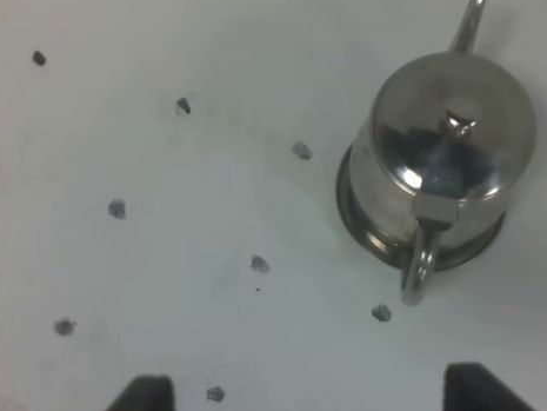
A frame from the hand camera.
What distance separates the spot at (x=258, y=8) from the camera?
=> The spot at (x=258, y=8) sits about 18 in away.
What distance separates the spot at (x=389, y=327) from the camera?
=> The spot at (x=389, y=327) sits about 15 in away.
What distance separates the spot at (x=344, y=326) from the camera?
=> The spot at (x=344, y=326) sits about 15 in away.
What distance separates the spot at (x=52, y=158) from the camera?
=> The spot at (x=52, y=158) sits about 16 in away.
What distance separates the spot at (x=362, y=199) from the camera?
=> The spot at (x=362, y=199) sits about 14 in away.
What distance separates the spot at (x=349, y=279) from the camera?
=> The spot at (x=349, y=279) sits about 15 in away.
